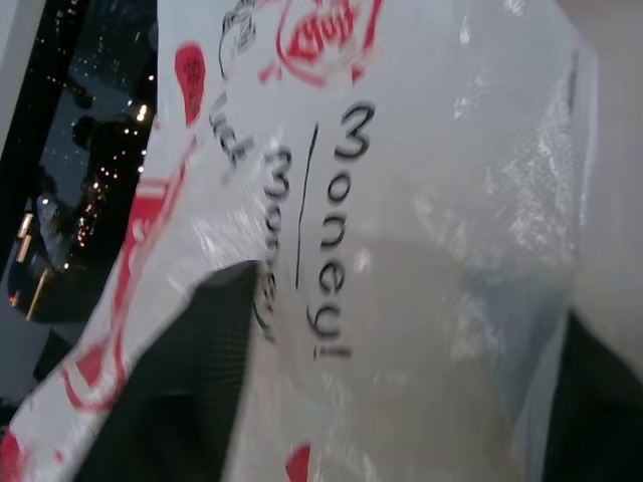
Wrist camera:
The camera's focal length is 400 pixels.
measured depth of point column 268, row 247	4.1 inches
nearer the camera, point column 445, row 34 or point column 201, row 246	Point column 445, row 34
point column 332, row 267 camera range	4.0 inches
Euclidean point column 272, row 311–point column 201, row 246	1.3 inches
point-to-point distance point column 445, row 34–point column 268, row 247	2.5 inches
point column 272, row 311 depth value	3.8 inches
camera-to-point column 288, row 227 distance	4.2 inches
